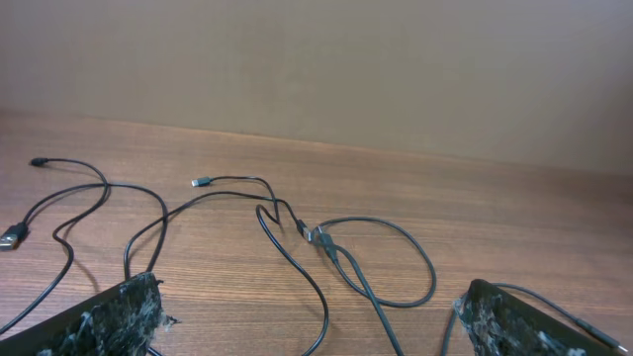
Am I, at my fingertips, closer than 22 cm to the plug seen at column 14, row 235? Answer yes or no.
No
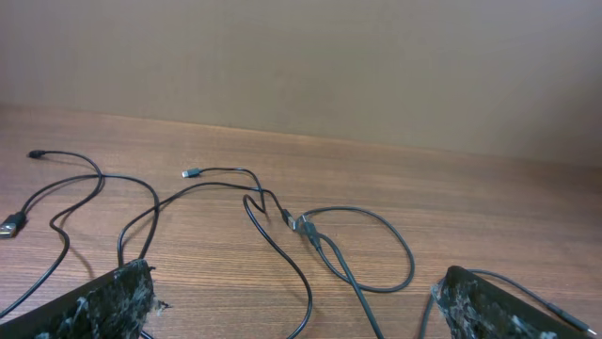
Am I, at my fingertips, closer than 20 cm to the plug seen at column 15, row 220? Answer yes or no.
No
